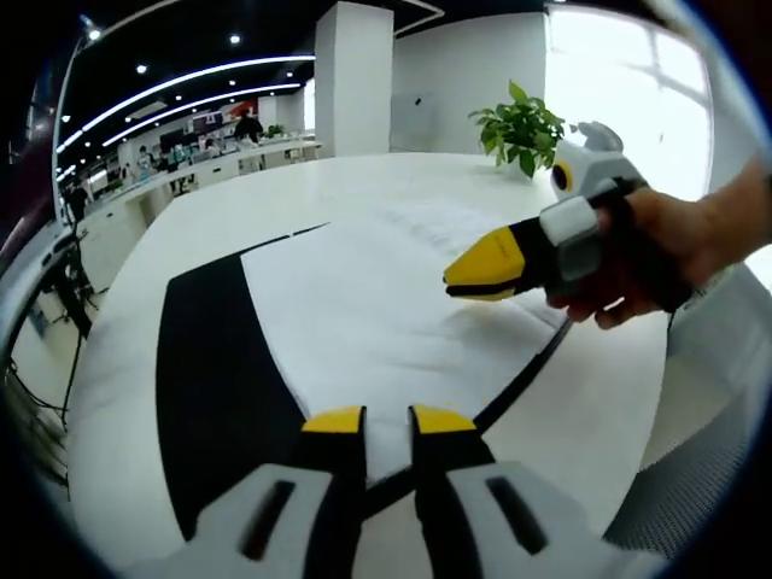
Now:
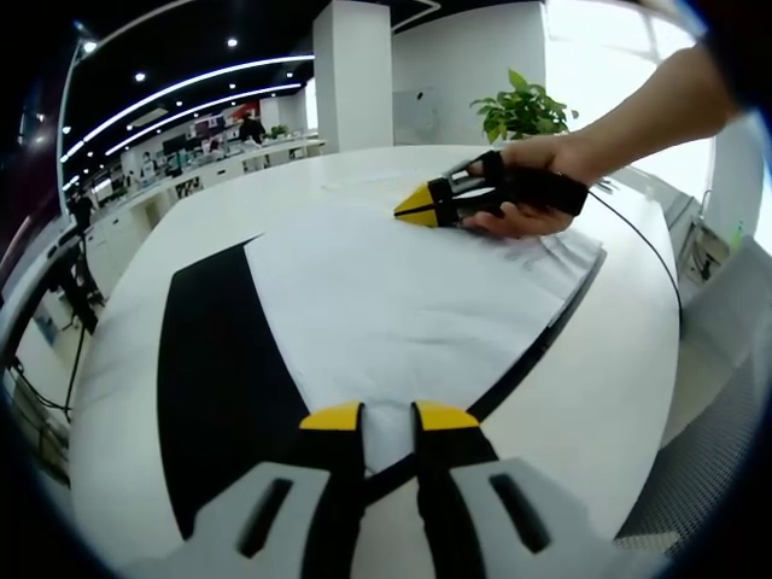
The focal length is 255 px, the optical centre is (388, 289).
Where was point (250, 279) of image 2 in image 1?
[247, 290]
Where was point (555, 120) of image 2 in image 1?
[553, 133]
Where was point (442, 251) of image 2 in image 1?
[437, 270]
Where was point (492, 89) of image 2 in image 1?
[491, 100]
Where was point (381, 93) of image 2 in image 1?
[380, 98]
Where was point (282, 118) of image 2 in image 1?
[280, 117]
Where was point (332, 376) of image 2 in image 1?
[331, 394]
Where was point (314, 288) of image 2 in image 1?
[312, 304]
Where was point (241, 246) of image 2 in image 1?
[238, 256]
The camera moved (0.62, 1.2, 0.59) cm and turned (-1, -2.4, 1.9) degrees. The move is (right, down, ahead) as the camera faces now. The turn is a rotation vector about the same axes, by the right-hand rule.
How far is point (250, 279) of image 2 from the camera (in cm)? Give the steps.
Match in image 1: (247, 290)
Lens distortion: too large to triangulate
Estimated depth: about 22.4 cm
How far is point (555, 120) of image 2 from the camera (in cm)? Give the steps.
Match in image 1: (553, 133)
Lens distortion: too large to triangulate
Estimated depth: about 59.6 cm
